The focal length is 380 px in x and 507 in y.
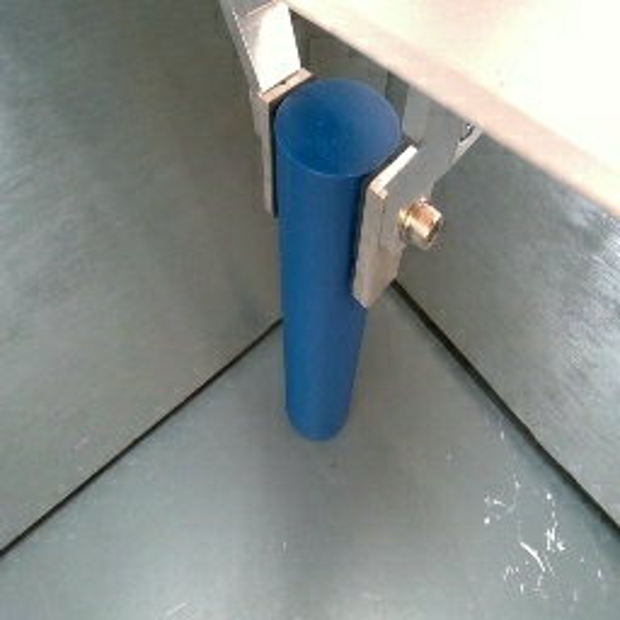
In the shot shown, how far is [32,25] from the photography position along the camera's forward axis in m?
0.180

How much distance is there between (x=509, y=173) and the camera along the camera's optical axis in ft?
0.781

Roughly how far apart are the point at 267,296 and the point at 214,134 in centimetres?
8.2

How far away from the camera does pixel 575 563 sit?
0.203m

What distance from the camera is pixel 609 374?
0.206m

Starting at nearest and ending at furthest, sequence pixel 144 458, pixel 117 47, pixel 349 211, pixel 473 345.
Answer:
pixel 349 211 < pixel 117 47 < pixel 144 458 < pixel 473 345

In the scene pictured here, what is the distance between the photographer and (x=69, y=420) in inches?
7.93

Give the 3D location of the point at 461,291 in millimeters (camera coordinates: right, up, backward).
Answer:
(105, 10, -249)

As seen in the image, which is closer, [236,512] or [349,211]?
[349,211]

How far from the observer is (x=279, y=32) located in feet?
0.439

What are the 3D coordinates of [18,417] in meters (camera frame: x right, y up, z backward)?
(-0.144, -0.040, -0.190)

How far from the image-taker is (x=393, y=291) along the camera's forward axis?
0.283 metres

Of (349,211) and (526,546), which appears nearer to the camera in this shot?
(349,211)

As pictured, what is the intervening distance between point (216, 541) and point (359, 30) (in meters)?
0.194

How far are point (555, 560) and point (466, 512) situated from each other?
48 mm

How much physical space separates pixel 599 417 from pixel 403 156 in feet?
0.583

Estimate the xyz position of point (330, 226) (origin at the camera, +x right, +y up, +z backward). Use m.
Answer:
(0.010, 0.023, -0.134)

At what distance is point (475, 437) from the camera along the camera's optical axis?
0.233 m

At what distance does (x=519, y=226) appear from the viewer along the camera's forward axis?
23.4 centimetres

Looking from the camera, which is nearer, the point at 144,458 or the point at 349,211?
the point at 349,211

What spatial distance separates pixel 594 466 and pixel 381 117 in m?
0.190

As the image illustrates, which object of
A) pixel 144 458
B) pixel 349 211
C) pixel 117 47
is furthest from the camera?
pixel 144 458

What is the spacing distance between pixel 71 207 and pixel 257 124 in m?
0.116
